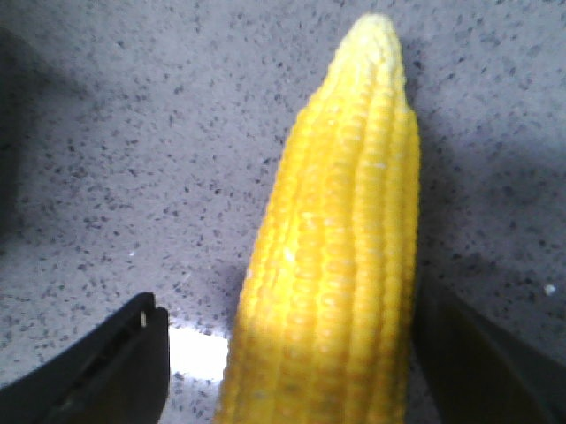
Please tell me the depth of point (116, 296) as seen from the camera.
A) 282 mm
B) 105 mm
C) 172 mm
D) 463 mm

C)

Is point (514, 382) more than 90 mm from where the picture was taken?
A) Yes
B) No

B)

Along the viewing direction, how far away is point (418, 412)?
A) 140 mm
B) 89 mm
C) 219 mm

A)

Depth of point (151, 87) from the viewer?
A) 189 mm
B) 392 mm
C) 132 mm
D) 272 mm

A)

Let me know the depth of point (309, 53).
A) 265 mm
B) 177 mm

B)

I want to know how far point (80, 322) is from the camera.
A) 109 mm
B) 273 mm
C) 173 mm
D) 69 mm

C)

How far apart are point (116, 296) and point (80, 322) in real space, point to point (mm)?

18 mm.

